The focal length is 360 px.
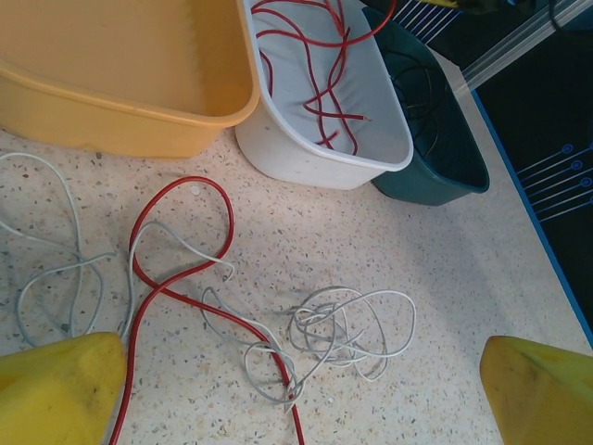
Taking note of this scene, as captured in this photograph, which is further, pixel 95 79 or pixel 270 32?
pixel 270 32

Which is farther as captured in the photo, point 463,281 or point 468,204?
point 468,204

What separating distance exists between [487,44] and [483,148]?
0.27 m

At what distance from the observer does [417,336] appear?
33.1 centimetres

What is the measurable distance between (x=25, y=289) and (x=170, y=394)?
3.51 inches

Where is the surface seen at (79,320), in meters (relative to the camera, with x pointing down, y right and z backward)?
(0.050, -0.110, -0.181)

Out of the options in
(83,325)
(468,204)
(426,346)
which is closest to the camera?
(83,325)

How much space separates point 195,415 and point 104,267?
0.10 m

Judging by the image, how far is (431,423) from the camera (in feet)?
0.97

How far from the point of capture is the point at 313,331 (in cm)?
26.5

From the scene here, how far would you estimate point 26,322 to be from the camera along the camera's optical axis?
16.8 centimetres

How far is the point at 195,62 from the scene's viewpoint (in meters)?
0.30

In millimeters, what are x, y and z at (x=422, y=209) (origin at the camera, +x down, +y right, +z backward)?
(-14, 153, -435)

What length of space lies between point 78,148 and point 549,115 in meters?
0.82

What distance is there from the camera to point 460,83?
0.76 meters

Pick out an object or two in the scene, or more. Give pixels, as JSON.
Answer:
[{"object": "knotted pale whitish cable", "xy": [347, 324]}, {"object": "black cable", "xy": [422, 88]}]

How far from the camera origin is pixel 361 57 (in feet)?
1.26

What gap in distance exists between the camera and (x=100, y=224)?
0.21 m
